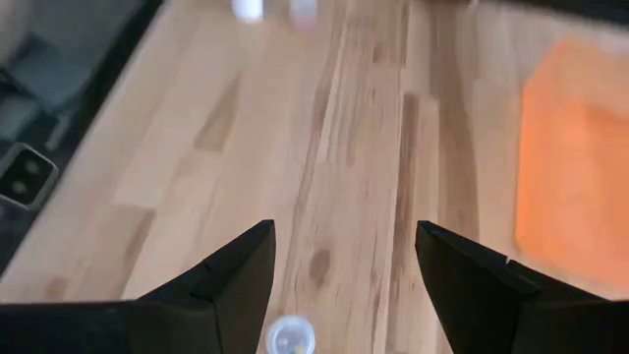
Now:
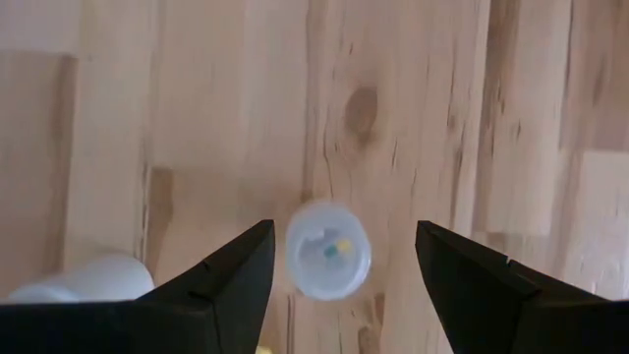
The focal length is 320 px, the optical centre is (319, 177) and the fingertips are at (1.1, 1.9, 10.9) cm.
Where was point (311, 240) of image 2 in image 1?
[280, 345]
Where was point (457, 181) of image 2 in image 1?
[376, 317]
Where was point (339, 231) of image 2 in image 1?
[298, 340]
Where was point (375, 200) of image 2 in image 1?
[324, 322]
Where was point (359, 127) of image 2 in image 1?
[317, 274]
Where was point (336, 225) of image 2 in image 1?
[298, 332]
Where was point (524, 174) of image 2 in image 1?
[417, 315]
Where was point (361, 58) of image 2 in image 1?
[322, 234]
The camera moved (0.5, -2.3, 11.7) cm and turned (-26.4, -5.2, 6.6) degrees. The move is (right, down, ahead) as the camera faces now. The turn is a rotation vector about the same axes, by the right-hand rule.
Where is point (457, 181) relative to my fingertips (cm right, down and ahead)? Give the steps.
Match in image 1: (376, 317)
Lens distortion: small
Without the rotation = (376, 317) rotated by (26.4, 5.2, -6.6) degrees = (408, 154)
Shift in x = 408 − 457 = -49 px
Pixels from centre = 408 − 319 = 89 px
Depth = (focal length × move right − pixels from centre × move ahead) ÷ shift = (320 × 0.5 − 89 × 11.7) ÷ (-49) = (160 − 1041.3) ÷ (-49) = -881.3 ÷ (-49) = 18.0 cm
Right of the camera = (x − centre x) × depth ÷ focal length = (457 − 319) × 18.0 ÷ 320 = 7.8 cm
Down from the camera = (y − centre y) × depth ÷ focal length = (181 − 177) × 18.0 ÷ 320 = 0.2 cm
From the fingertips = (right, down, depth) − fingertips = (7.8, 0.2, 18.0) − (1.1, 1.9, 10.9) = (6.7, -1.7, 7.1) cm
Is that point where the fingertips would close? no
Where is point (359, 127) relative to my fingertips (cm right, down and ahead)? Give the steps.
Match in image 1: (317, 274)
Lens distortion: small, but there's too little parallax to triangulate reliably
Estimated depth ≈ 17.1 cm
Right of the camera = (x − centre x) × depth ÷ focal length = (359 − 319) × 17.1 ÷ 320 = 2.1 cm
Down from the camera = (y − centre y) × depth ÷ focal length = (127 − 177) × 17.1 ÷ 320 = -2.7 cm
From the fingertips = (right, down, depth) − fingertips = (2.1, -2.7, 17.1) − (1.1, 1.9, 10.9) = (1.0, -4.6, 6.2) cm
Is that point where the fingertips would close? no
